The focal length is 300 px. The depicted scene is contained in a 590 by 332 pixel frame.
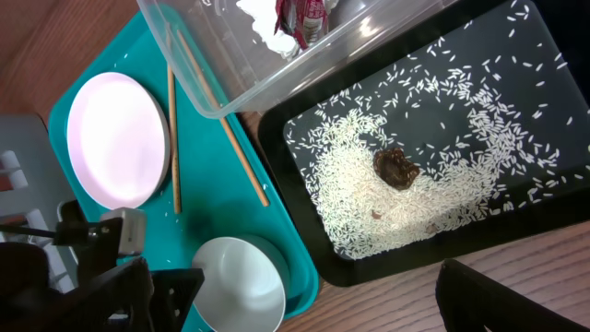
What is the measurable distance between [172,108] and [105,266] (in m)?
0.203

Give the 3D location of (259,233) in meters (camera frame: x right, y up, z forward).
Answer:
(-0.039, -0.082, 0.355)

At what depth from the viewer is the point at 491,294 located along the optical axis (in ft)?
0.229

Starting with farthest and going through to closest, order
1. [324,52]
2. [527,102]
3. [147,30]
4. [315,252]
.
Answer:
[147,30] → [315,252] → [527,102] → [324,52]

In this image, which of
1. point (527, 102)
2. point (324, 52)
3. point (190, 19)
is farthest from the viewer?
point (190, 19)

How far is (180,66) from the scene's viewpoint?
0.831 feet

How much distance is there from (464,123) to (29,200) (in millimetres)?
559

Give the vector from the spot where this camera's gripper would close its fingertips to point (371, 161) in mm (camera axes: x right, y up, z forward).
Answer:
(79, 38, 204)

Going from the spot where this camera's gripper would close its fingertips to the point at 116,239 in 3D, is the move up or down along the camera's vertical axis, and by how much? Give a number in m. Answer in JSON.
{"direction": "down", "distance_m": 0.030}

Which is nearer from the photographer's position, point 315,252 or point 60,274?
point 315,252

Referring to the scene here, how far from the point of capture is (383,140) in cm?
29.4

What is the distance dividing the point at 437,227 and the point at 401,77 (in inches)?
5.78

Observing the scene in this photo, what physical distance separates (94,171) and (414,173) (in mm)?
438

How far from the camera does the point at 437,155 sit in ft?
0.910

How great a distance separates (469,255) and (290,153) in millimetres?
202

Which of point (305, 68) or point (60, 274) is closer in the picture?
point (305, 68)

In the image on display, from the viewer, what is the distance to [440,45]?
267mm

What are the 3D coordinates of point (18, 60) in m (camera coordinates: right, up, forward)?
(-0.453, 0.173, 0.491)

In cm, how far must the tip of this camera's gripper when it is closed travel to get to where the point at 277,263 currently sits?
23.8

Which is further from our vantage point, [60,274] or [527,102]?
[60,274]

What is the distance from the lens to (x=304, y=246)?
12.54 inches

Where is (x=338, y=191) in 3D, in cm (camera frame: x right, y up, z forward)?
(4.8, -2.8, 31.5)

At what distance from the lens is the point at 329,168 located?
1.038ft

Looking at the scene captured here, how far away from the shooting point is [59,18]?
446 millimetres

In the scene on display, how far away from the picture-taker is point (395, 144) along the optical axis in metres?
0.290

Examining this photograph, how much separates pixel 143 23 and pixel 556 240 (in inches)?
19.47

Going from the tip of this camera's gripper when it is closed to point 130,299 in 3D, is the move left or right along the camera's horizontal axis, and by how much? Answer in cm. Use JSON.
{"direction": "left", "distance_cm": 4.6}
